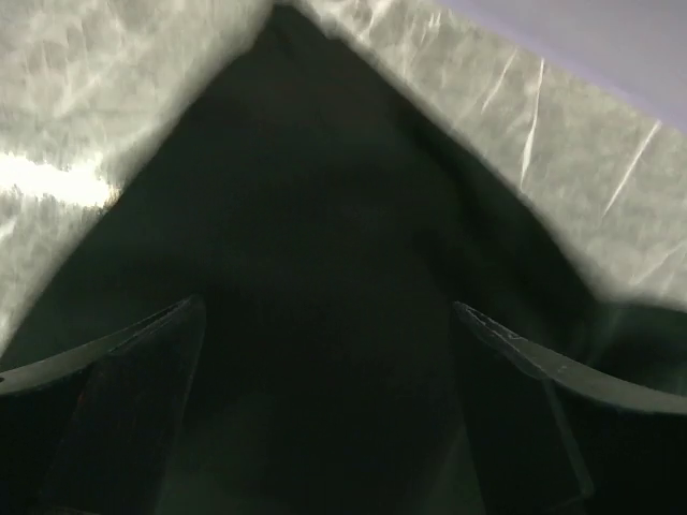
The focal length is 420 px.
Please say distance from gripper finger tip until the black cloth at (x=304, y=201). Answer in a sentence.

The straight-line distance between the gripper tips and the black cloth at (x=304, y=201) is 0.060 meters.

